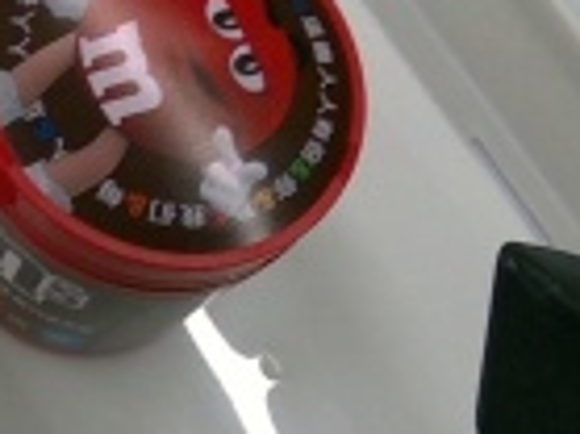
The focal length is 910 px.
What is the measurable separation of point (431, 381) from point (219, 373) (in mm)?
55

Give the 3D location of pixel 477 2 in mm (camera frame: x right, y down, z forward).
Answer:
(47, -56, 253)

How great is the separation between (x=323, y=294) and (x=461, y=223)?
0.047 meters

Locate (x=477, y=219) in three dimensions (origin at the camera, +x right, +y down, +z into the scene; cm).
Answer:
(4.8, 0.1, 25.4)

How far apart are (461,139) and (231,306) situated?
8.5cm

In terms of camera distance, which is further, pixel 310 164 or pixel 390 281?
pixel 390 281

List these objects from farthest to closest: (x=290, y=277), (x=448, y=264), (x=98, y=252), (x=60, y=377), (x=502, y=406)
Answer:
(x=448, y=264) → (x=290, y=277) → (x=60, y=377) → (x=98, y=252) → (x=502, y=406)

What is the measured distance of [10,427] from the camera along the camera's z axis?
0.185 metres

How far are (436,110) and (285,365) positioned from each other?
8.7cm

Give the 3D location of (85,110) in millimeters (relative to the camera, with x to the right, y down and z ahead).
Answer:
(-30, -15, 129)

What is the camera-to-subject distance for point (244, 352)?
0.699ft

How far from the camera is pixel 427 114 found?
25.9cm

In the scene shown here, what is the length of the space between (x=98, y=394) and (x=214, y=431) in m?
0.028

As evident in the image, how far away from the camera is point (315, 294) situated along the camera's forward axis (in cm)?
22.6

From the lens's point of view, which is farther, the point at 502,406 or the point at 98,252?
the point at 98,252

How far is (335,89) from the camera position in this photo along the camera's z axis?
0.150 meters

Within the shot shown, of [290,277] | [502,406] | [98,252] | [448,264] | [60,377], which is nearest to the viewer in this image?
[502,406]

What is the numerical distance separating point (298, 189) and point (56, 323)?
0.058 meters

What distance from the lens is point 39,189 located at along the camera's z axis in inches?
4.92

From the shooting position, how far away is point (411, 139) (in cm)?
25.3

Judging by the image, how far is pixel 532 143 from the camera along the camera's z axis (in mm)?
262

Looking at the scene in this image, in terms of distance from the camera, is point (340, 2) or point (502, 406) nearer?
point (502, 406)

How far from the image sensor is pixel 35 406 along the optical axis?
0.618 ft
